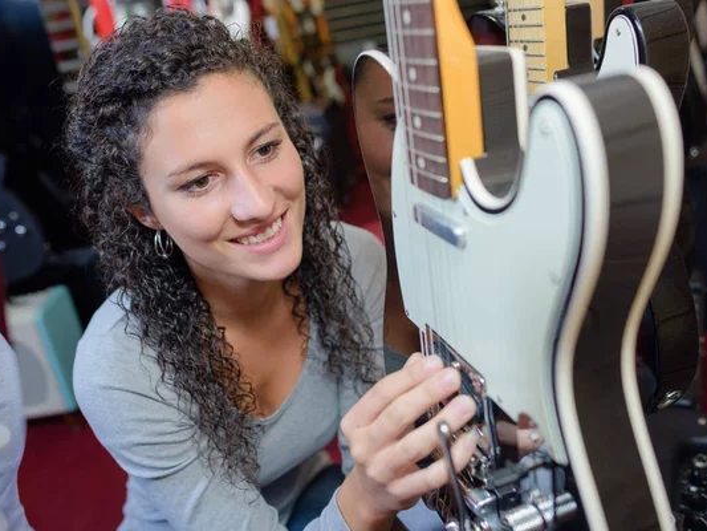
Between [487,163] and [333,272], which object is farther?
[333,272]

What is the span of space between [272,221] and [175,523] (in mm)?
392

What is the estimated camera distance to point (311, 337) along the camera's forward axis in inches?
36.5

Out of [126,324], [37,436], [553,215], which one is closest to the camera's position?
[553,215]

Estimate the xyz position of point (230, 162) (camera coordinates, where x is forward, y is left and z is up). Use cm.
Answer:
(66, 13, 11)

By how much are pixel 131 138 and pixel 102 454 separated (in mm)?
835

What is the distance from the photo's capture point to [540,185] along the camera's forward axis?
0.41 metres

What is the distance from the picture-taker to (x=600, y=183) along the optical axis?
370mm

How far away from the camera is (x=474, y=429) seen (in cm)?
55

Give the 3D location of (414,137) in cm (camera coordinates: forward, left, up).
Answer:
(54, -5, 11)

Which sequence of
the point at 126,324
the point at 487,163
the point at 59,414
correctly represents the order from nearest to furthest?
the point at 487,163, the point at 126,324, the point at 59,414

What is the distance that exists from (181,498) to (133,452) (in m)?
0.08

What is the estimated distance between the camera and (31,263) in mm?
1921

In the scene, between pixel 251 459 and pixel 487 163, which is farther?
pixel 251 459

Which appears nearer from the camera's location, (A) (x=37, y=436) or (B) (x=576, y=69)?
(B) (x=576, y=69)

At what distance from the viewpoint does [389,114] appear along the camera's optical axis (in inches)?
25.7

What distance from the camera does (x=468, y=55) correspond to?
48 centimetres

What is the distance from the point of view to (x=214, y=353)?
32.4 inches

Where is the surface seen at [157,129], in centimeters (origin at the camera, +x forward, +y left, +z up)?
(67, 21, 14)

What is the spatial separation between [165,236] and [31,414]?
0.94m

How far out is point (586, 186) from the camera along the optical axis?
0.37 m

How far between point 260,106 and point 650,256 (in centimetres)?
45

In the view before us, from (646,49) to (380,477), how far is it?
0.47 meters
